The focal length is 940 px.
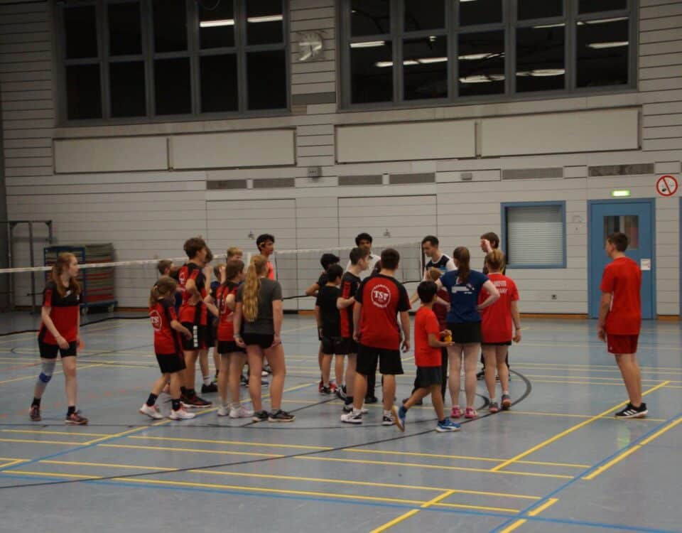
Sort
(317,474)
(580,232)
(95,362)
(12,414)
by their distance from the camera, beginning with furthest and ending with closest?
(580,232) → (95,362) → (12,414) → (317,474)

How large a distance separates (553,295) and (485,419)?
1196 cm

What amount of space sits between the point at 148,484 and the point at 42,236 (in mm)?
19260

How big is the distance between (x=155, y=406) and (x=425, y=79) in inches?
540

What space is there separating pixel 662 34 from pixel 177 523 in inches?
677

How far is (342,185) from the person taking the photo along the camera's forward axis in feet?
74.8

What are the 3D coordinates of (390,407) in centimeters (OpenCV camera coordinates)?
(50, 143, 951)

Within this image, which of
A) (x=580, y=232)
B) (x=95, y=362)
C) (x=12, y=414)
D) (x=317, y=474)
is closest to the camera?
(x=317, y=474)

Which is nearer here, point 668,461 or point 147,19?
point 668,461

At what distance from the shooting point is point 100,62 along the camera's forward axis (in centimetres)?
2489

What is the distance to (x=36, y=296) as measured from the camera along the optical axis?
25.5 m

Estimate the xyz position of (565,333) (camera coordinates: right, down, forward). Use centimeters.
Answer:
(431, 129, 1802)

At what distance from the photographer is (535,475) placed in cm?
753

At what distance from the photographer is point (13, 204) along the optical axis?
83.9ft

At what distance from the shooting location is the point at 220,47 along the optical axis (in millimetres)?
23922

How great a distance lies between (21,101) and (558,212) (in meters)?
14.5

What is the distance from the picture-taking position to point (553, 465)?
25.8 ft

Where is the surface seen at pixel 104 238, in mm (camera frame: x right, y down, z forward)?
(-6312, -748, 24984)

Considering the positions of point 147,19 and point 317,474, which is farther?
point 147,19

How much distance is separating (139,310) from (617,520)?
19551mm

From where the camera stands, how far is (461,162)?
71.5ft

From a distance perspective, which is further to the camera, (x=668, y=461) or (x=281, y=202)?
(x=281, y=202)

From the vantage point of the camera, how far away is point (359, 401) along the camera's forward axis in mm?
9680
